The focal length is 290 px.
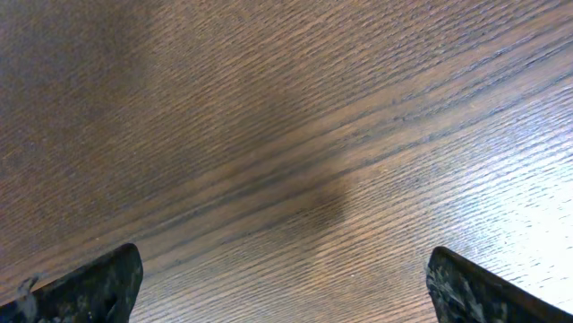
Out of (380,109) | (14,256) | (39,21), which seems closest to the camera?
(380,109)

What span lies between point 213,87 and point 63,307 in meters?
0.102

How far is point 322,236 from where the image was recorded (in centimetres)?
13.9

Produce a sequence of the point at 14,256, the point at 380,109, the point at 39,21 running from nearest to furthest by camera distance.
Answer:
the point at 380,109, the point at 39,21, the point at 14,256

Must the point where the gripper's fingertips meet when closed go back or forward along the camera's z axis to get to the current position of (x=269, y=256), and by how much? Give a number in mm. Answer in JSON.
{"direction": "forward", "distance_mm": 50}

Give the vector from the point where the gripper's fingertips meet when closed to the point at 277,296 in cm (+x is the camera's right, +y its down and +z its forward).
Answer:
(-0.3, 3.4, 5.2)

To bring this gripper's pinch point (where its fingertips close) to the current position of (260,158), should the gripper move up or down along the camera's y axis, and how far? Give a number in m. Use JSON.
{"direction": "up", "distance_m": 0.036}

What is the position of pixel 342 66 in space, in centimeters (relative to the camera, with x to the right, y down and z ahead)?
(2.6, -4.1, 12.8)

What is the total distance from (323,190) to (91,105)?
12.7cm

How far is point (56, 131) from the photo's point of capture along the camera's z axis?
156 millimetres

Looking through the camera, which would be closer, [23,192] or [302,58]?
[302,58]

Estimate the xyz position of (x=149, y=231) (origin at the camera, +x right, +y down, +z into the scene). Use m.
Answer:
(-0.072, 0.038, 0.154)

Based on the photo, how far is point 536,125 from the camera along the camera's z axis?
0.389ft

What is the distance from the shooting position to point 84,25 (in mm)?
146

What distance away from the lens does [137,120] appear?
0.147 meters

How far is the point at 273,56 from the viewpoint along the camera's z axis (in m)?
0.133

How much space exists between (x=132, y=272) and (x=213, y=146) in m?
0.068

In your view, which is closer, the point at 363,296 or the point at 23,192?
the point at 363,296

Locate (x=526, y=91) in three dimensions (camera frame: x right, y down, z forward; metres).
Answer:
(0.099, -0.028, 0.118)

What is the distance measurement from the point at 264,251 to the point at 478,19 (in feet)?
0.456

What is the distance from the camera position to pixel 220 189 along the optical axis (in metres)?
0.144

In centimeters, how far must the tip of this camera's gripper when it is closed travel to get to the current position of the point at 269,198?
4.9

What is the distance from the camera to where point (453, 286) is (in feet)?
0.267

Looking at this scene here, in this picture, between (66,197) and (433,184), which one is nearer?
(433,184)

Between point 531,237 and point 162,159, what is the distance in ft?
0.570

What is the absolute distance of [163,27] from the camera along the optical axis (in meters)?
0.139
